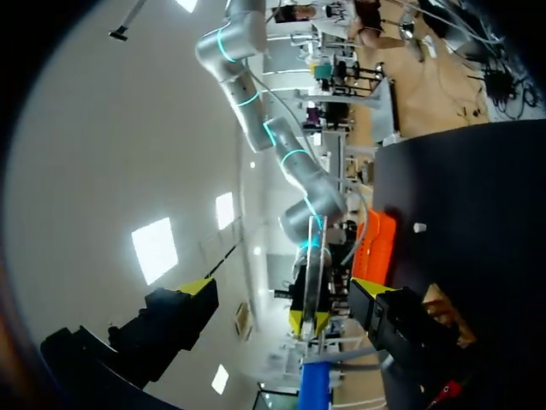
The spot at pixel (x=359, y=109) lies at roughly 301 centimetres from the camera.
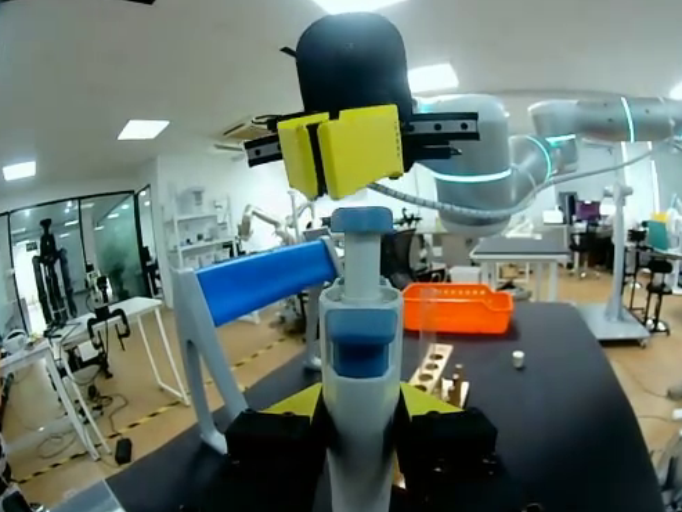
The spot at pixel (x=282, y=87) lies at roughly 285 centimetres from the camera.
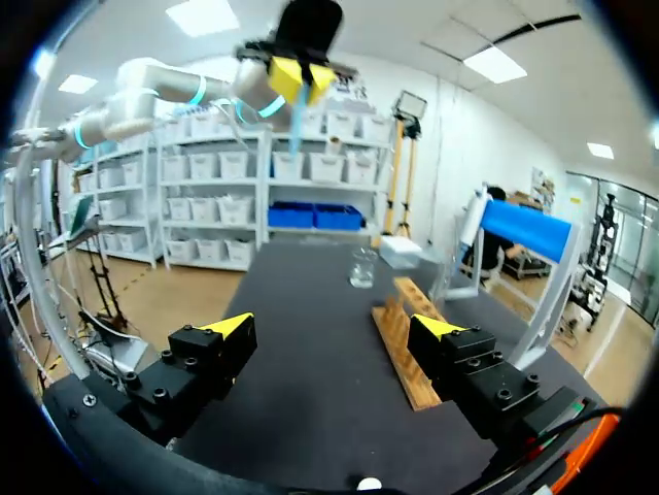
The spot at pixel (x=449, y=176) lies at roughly 252 centimetres from the camera.
